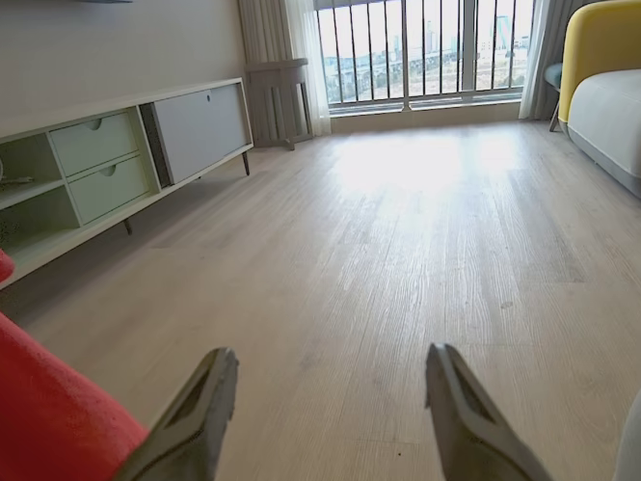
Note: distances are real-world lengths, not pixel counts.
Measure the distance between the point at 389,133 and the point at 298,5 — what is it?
108.3cm

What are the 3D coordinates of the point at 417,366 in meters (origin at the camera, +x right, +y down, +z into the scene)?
(0.203, 0.263, 0.969)

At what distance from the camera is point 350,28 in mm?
3748

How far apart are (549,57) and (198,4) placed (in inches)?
90.94

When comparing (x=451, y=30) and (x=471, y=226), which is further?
(x=451, y=30)

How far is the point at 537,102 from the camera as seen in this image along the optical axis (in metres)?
3.366

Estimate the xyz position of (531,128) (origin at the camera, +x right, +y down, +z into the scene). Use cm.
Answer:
(134.6, -70.7, 308.4)

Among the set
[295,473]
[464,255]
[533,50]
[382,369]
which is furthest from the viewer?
[533,50]

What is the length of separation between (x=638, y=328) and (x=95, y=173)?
64.07 inches

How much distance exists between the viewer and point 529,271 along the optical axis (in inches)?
50.87

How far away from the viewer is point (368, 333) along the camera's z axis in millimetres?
1111

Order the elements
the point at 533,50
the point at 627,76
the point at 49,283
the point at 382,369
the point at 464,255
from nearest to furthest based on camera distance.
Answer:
the point at 382,369
the point at 464,255
the point at 49,283
the point at 627,76
the point at 533,50

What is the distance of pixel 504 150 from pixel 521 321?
177.5 cm

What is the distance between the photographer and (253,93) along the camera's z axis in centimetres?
352.3

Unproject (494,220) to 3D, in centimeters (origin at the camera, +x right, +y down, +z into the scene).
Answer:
(61.9, -6.9, 169.5)

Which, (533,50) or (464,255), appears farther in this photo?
(533,50)

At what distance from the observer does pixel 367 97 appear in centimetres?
391.6

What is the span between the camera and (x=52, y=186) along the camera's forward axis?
1464 mm

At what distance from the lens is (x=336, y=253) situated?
1.582 meters

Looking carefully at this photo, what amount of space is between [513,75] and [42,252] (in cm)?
342.2

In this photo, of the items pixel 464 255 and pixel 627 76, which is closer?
pixel 464 255

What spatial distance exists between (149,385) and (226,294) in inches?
16.54

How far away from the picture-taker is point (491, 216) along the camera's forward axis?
1738 mm
